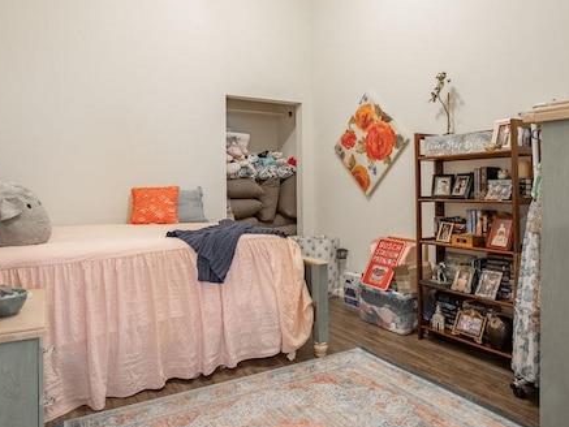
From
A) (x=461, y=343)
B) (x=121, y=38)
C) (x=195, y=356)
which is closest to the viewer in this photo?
(x=195, y=356)

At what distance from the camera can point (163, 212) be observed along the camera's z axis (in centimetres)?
364

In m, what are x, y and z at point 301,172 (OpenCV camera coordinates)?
(0.18, -0.45, 4.72)

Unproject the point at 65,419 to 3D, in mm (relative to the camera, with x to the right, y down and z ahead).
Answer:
(-1018, 958, 2036)

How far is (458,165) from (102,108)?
9.51 feet

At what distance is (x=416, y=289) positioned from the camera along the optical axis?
3274 millimetres

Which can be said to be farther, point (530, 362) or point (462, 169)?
point (462, 169)

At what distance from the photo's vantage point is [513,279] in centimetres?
254

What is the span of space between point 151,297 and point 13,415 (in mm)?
1024

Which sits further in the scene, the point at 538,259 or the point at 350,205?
the point at 350,205

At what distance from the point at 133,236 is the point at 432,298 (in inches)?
83.5

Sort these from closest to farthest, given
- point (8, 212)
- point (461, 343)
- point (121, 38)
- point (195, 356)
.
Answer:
point (8, 212) → point (195, 356) → point (461, 343) → point (121, 38)

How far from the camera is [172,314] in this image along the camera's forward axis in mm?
2381

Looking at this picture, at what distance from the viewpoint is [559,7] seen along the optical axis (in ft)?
8.36

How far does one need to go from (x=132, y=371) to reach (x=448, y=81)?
285 centimetres

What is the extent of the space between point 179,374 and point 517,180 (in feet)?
7.15

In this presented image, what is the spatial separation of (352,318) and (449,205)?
1187 millimetres

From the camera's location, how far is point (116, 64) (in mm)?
3670

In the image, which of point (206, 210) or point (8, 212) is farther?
point (206, 210)

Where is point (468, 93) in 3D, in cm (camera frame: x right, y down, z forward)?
(130, -85, 309)

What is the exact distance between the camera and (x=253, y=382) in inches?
94.4

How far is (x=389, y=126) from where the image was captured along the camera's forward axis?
3.69 meters

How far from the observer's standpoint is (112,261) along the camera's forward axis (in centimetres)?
224
